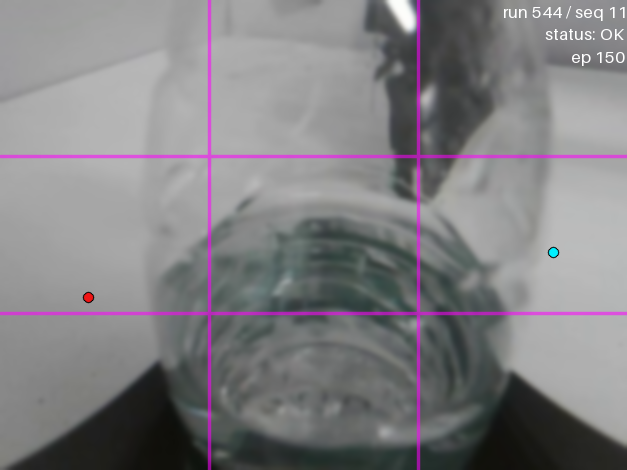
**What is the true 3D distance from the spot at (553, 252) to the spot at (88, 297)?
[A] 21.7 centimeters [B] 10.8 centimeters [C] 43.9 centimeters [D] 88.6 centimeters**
A

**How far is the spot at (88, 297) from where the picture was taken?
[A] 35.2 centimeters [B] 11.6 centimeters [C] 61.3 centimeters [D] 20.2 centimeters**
D

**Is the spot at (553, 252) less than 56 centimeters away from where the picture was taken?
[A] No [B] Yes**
B

